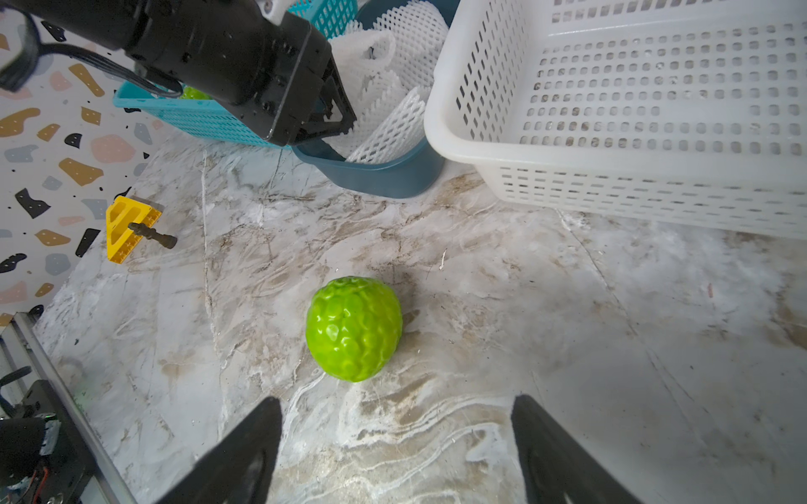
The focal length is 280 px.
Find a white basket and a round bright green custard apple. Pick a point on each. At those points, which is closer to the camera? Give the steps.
White basket: at (634, 109), depth ≈ 23.8 cm
Round bright green custard apple: at (354, 321), depth ≈ 19.1 cm
Comparison: 19.1 < 23.8
Closer: round bright green custard apple
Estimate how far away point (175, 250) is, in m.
0.404
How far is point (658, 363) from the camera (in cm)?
17.7
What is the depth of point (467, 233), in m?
0.255
